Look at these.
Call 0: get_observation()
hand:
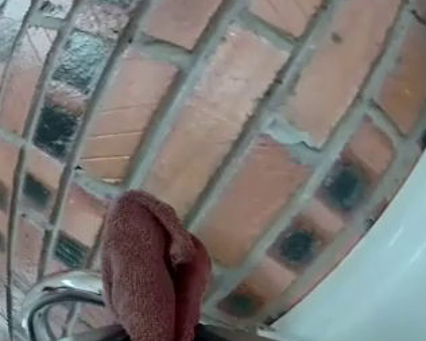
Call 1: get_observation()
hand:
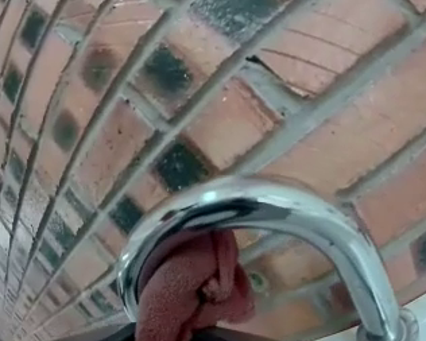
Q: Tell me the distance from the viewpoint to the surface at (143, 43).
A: 0.154 m
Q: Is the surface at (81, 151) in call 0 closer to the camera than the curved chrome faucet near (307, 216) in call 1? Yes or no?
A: No
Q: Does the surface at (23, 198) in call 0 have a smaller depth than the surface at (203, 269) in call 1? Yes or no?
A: No
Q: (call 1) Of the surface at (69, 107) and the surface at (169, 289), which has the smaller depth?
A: The surface at (169, 289)
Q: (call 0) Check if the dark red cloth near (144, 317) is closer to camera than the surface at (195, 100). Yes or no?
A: Yes
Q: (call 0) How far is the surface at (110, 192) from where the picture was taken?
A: 0.166 m
